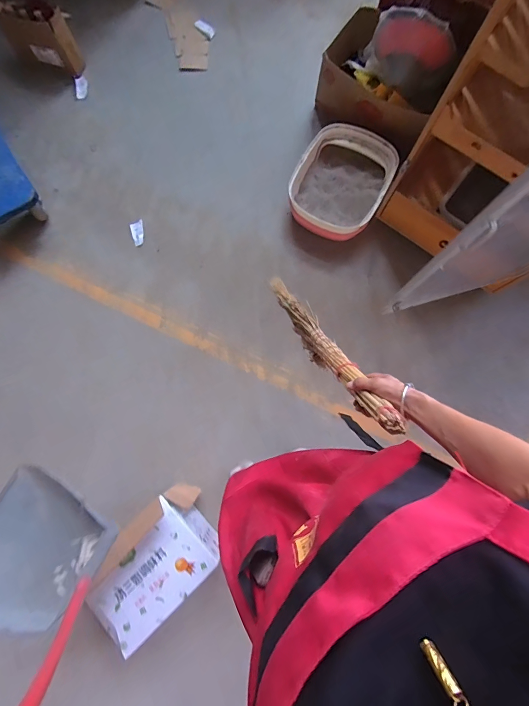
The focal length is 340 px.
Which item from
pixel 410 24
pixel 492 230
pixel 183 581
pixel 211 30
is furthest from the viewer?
pixel 211 30

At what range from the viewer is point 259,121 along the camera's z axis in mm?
1638

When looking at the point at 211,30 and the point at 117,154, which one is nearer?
the point at 117,154

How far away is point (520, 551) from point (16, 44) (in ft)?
8.624

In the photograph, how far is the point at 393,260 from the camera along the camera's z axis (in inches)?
59.32

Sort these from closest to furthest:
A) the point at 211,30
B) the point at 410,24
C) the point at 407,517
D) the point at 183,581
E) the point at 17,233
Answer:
1. the point at 407,517
2. the point at 183,581
3. the point at 410,24
4. the point at 17,233
5. the point at 211,30

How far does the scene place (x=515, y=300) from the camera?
1.487 meters

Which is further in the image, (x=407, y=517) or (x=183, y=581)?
(x=183, y=581)

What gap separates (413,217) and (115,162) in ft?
4.443

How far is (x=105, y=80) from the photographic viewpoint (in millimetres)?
1740

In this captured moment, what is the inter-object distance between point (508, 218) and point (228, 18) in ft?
6.300

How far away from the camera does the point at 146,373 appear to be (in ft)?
4.634

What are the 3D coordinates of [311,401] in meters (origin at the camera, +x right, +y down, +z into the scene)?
(0.192, 0.198, 1.399)

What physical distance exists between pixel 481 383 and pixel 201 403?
45.63 inches

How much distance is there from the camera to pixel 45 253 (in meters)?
1.542

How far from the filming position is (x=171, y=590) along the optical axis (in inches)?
42.13

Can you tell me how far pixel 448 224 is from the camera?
1296 millimetres

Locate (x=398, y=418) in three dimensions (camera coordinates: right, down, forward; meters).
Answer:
(0.203, 0.099, 0.513)

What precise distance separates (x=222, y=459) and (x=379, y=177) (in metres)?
1.421

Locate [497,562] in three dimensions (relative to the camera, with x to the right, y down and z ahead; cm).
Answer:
(11.7, 10.5, 17.1)

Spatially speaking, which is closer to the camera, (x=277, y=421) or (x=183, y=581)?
(x=183, y=581)

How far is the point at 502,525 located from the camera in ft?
0.600

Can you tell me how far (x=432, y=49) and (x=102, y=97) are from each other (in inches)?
60.10
